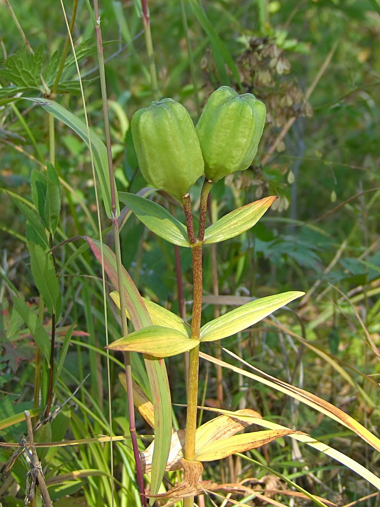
(1) Who's closer to the camera, the lance-shaped leaf located at (x=150, y=364) or pixel (x=8, y=335)?
Solution: The lance-shaped leaf located at (x=150, y=364).
(2) Which one is farther, camera-wise: pixel (x=251, y=85) or pixel (x=8, y=406)?
Solution: Pixel (x=251, y=85).
(3) Could you work out the distance between the green seed capsule located at (x=167, y=147) and the yellowing leaf located at (x=244, y=315)? Roughly is fine. Say it as you would aloud.
Solution: Nine centimetres.
(4) Which one is less deep in the scene, the yellowing leaf located at (x=244, y=315) or pixel (x=254, y=54)?
Solution: The yellowing leaf located at (x=244, y=315).
